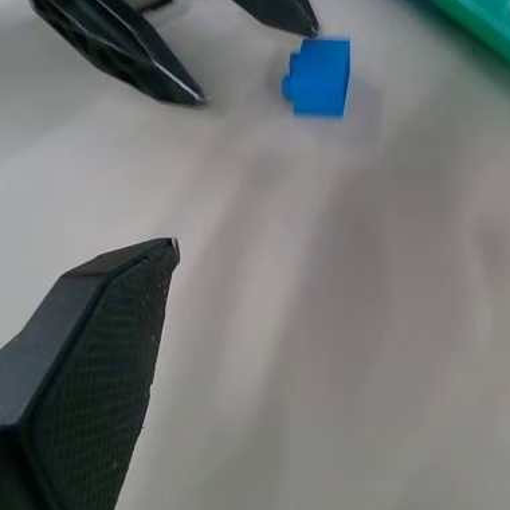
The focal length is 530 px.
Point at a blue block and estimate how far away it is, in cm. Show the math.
Location: (314, 85)
Edges: (313, 114), (318, 39)
Size in the image = sqrt((318 - 313)**2 + (114 - 39)**2) = 75 px
Real size ~ 3.1 cm
Depth = focal length * real size / size in the image = 530 * 3.1 / 75 = 21.9 cm
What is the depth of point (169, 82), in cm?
19.7
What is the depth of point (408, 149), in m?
0.200
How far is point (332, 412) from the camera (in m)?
0.136
